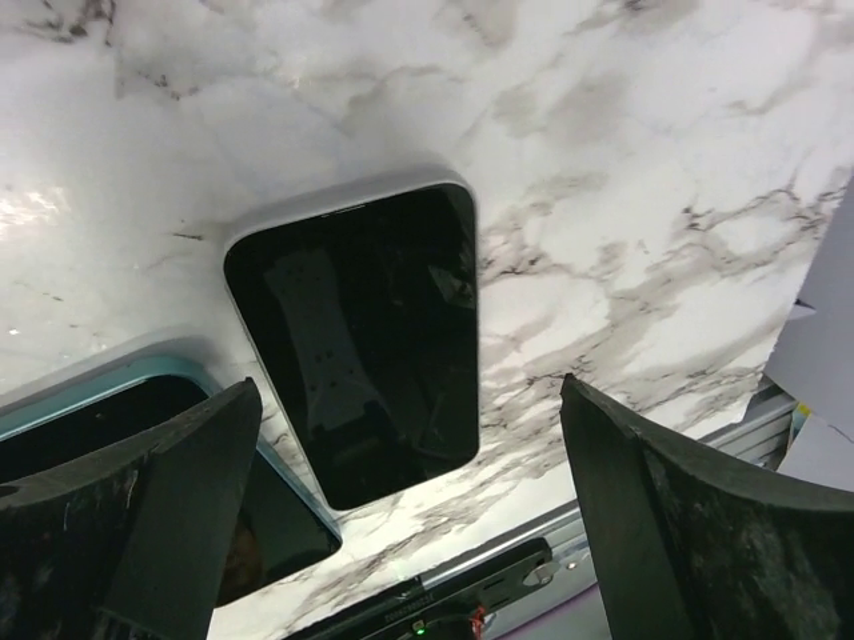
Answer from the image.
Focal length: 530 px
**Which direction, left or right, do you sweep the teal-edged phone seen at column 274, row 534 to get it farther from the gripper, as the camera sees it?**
Left.

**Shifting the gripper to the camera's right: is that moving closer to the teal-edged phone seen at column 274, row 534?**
No.

